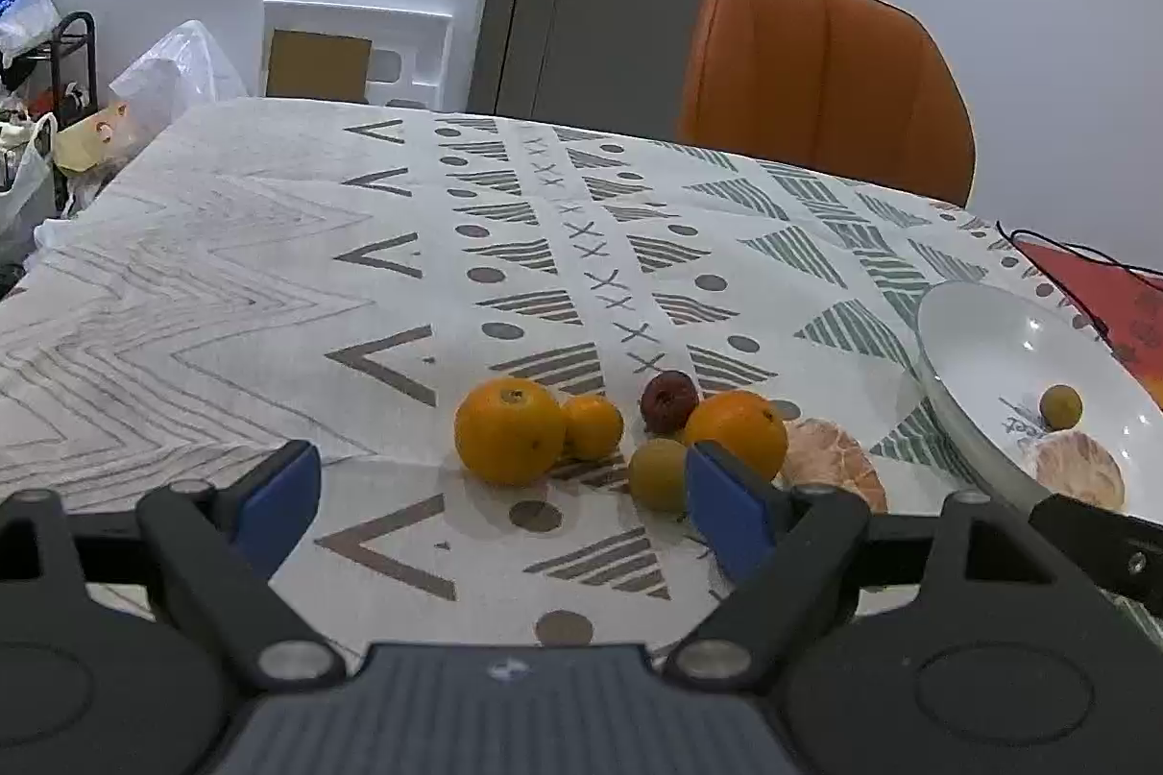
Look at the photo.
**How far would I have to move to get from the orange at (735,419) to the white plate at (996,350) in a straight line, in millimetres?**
241mm

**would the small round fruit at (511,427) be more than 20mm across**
yes

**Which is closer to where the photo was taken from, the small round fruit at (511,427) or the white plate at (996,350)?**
the small round fruit

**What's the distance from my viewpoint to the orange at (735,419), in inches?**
9.7in

